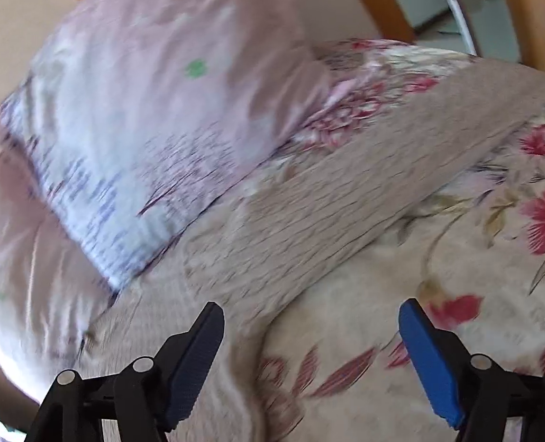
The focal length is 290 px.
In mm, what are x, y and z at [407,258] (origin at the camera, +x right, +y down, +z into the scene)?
(74, 21, 149)

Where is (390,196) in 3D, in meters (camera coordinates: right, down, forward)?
(0.079, -0.017, 0.185)

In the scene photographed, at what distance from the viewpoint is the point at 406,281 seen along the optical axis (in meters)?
0.141

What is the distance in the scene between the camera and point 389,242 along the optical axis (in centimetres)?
16.3

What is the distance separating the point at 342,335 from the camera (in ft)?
0.487

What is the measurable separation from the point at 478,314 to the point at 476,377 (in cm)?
6.2

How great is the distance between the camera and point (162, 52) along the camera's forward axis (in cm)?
26.4

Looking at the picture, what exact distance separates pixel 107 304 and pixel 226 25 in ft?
1.428

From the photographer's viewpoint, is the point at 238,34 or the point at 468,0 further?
the point at 468,0

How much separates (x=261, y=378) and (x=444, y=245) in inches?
5.38

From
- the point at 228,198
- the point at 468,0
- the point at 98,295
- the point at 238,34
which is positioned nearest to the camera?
the point at 238,34

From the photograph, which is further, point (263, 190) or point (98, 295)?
point (98, 295)

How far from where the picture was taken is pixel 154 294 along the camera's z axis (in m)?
0.321

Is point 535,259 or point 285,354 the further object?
point 285,354

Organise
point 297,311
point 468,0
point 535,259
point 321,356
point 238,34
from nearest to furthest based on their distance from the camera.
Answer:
point 535,259 < point 321,356 < point 297,311 < point 238,34 < point 468,0

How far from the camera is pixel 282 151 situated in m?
0.321

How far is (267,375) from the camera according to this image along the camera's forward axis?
6.53 inches

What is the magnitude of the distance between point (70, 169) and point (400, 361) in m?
0.412

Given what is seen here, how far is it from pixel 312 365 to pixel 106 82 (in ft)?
1.157

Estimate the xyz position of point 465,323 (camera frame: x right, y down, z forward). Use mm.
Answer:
(87, 48, 107)

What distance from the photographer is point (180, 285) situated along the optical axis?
285 mm

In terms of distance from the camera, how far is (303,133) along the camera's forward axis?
1.014ft

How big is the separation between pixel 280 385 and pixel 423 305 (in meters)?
0.095
